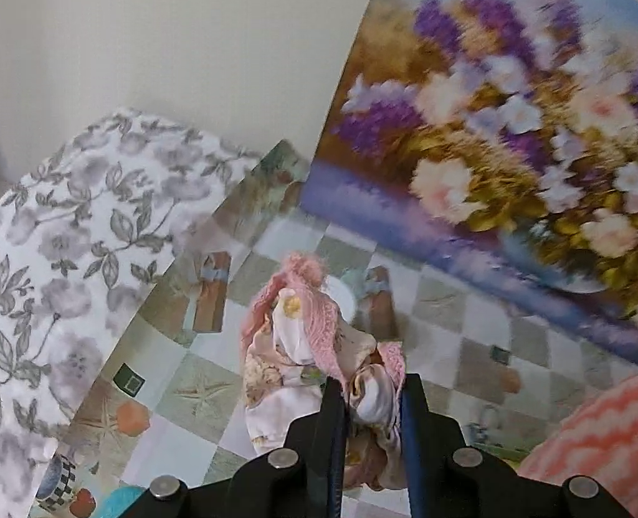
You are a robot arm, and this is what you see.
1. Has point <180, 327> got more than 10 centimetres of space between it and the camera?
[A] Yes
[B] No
[A]
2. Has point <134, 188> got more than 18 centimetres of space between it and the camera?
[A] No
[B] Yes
[B]
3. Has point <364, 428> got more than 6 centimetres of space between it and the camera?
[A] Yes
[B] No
[A]
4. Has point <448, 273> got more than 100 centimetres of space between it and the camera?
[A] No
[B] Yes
[A]
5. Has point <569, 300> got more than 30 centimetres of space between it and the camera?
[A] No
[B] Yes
[B]
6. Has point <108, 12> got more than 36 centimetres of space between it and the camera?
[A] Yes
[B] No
[A]
